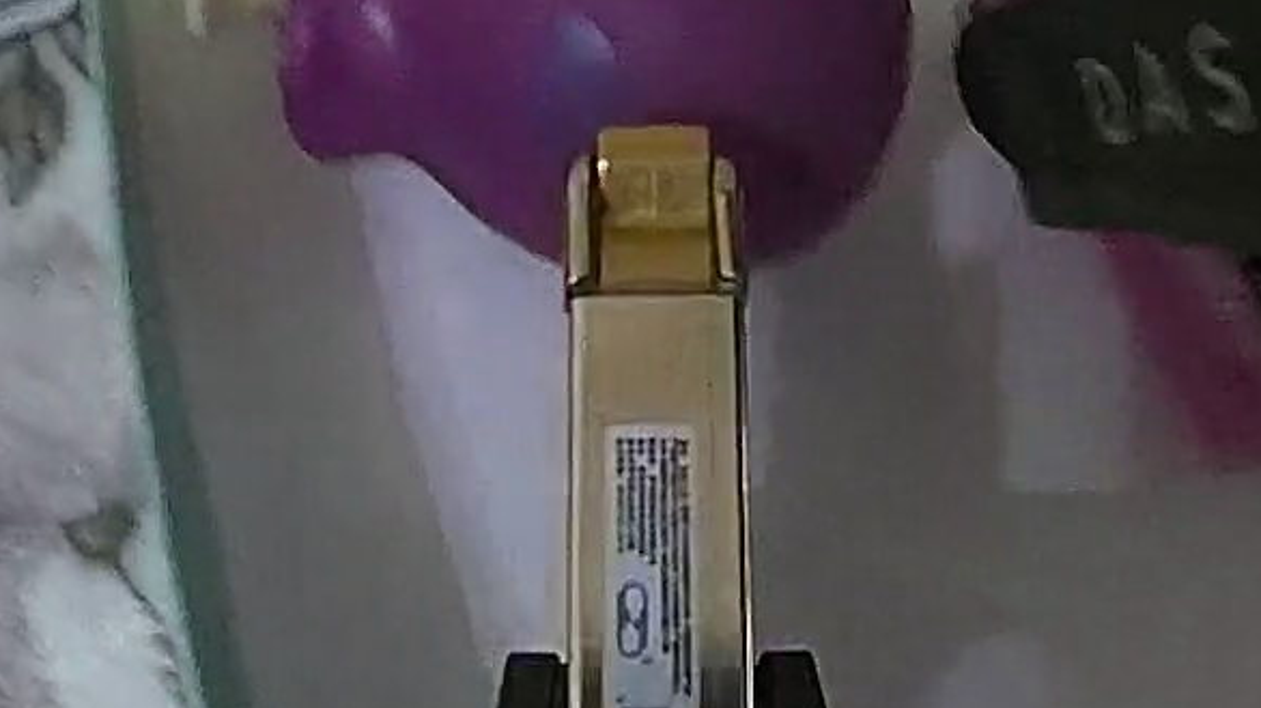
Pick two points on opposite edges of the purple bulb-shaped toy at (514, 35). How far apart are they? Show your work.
Physical size ≈ 7.2 cm
Opposite edges: (283, 33), (909, 40)
Apparent size = √((909 − 283)² + (40 − 33)²) = 626 px
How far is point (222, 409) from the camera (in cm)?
16.2
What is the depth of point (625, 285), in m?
0.122
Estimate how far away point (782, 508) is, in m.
0.161
